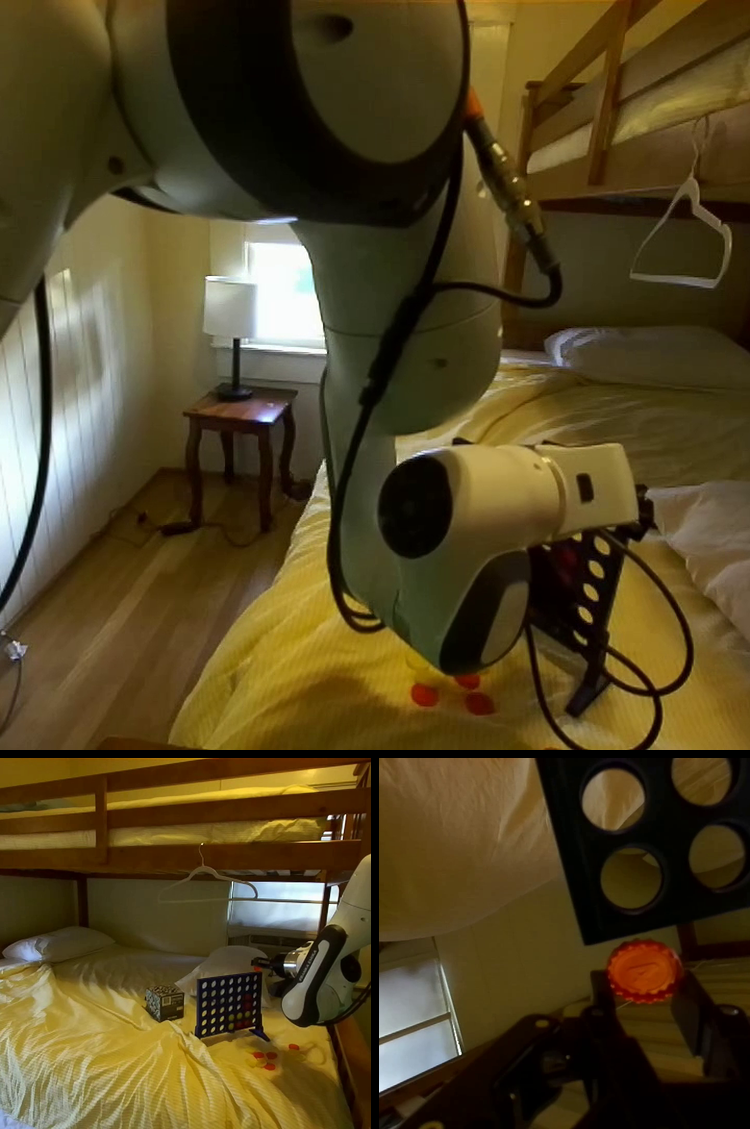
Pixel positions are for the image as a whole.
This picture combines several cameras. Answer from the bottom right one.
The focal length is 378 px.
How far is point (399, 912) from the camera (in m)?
0.458
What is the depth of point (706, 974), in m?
1.666
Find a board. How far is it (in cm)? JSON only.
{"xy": [667, 825], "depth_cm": 14.2}
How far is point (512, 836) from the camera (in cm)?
43.3
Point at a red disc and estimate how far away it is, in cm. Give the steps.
Location: (643, 971)
Edges: (607, 971), (683, 971)
Size in pixels = 683 - 607 = 76 px
Actual size ~ 3.2 cm
Distance = focal length * actual size / size in pixels = 378 * 3.2 / 76 = 15.9 cm
